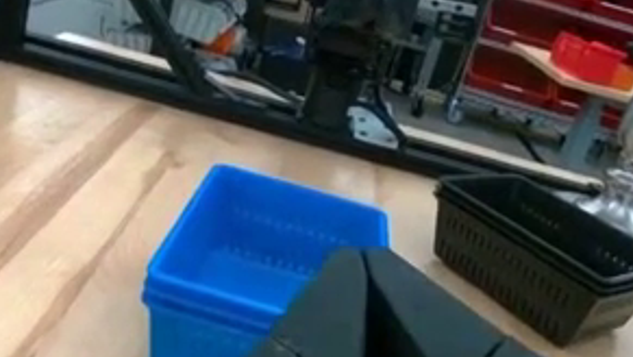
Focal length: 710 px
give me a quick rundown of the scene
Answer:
A light wood-look work surface holds blue baskets near the middle and black slotted baskets on the right, with dark gripper parts at the bottom edge. A black frame runs along the back of the surface. Behind it is a cluttered workshop area with red bins on shelving.
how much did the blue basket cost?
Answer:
Can't tell from a photo.
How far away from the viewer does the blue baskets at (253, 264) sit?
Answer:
Close to 0.450 m.
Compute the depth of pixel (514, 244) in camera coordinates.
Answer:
Somewhere near 0.503 m.
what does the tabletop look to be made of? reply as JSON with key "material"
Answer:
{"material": "wood"}
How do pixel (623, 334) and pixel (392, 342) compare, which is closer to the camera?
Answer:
Pixel (392, 342) is closest.
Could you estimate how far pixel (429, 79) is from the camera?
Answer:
The depth is 4.720 m.
